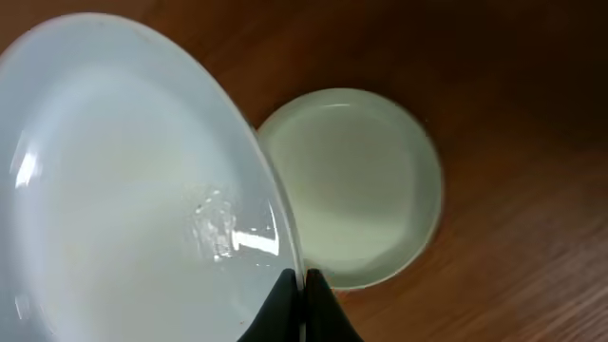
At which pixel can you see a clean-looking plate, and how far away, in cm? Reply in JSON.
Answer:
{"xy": [124, 171], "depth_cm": 13.6}

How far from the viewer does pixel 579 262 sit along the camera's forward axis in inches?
10.26

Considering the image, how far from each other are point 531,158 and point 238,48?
0.309 metres

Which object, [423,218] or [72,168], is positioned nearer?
[72,168]

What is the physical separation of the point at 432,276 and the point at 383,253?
48 millimetres

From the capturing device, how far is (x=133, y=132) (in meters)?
0.132

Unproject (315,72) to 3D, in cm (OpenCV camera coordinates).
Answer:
(1.5, -10.1, 32.0)

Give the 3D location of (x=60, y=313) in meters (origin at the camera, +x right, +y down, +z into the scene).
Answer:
(-0.119, 0.071, 0.150)

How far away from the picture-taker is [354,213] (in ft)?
0.981

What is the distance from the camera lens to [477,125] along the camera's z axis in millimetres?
286

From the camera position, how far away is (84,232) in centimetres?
14.6

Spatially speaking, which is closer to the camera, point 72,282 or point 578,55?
point 72,282

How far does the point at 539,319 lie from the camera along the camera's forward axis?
263mm

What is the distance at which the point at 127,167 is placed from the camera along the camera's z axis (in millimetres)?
136

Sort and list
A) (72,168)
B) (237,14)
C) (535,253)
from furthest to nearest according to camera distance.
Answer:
(237,14) > (535,253) > (72,168)

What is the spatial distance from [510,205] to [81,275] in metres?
0.321

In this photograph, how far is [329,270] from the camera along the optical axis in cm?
30.0
